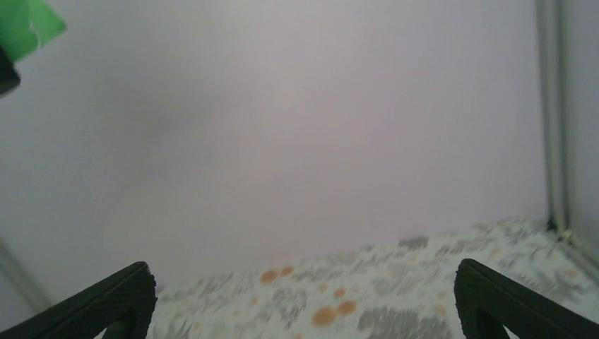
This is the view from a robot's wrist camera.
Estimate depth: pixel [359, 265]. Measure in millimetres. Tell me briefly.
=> 576 mm or so.
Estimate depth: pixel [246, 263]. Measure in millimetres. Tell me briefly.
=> 673 mm or so.
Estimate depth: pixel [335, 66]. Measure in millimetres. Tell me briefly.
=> 491 mm or so.
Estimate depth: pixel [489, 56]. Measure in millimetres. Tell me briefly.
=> 456 mm or so.
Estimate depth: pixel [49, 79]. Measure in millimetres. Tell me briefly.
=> 565 mm or so.
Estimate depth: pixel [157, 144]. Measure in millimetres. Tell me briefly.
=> 588 mm or so.
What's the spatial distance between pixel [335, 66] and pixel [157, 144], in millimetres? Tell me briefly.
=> 367 mm or so.
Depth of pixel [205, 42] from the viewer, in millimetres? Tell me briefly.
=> It's 503 mm away.
